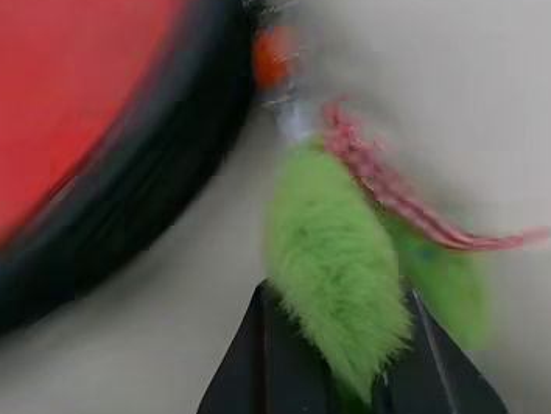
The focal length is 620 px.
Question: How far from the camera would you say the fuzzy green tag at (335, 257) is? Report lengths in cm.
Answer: The fuzzy green tag at (335, 257) sits about 7.4 cm away.

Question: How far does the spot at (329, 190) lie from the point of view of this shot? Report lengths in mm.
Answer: 81 mm from the camera.

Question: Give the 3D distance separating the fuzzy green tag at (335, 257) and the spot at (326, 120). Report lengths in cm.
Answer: Around 3.8 cm, point to point.

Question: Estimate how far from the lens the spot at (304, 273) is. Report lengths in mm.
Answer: Approximately 74 mm.

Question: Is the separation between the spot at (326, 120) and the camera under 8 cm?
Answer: No

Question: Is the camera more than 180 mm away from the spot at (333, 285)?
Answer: No

